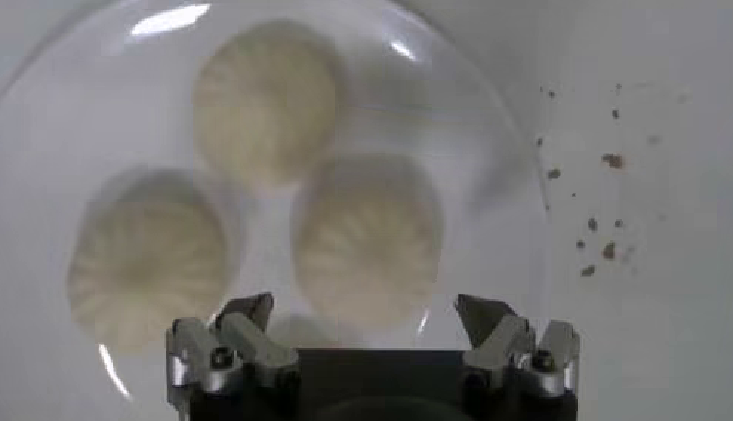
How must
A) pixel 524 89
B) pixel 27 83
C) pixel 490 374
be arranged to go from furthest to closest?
pixel 524 89
pixel 27 83
pixel 490 374

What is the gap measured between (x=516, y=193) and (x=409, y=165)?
6.6 centimetres

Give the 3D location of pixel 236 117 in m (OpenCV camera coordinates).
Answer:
(-0.072, -0.051, 0.260)

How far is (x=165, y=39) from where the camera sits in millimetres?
242

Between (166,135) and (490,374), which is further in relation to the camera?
(166,135)

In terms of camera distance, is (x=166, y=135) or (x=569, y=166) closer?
(x=166, y=135)

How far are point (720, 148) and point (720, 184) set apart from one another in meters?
0.022

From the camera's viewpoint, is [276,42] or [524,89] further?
[524,89]

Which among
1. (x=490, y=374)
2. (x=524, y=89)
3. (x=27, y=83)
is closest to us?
(x=490, y=374)

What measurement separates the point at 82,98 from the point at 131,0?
0.056 m

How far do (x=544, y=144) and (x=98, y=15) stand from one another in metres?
0.255

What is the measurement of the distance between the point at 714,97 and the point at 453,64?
178 mm

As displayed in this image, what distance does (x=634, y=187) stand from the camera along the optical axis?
30.4 cm

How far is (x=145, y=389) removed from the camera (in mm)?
264

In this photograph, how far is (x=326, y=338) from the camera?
278mm

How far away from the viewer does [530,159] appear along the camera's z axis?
28.7 cm

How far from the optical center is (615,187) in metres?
0.302

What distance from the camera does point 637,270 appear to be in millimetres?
307

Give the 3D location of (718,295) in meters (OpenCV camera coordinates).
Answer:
(0.221, 0.053, 0.317)

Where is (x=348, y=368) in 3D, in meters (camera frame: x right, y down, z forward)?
(-0.006, 0.050, 0.157)

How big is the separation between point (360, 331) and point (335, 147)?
0.347ft

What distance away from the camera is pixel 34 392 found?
25.3 cm

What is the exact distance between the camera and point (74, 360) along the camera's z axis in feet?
0.840
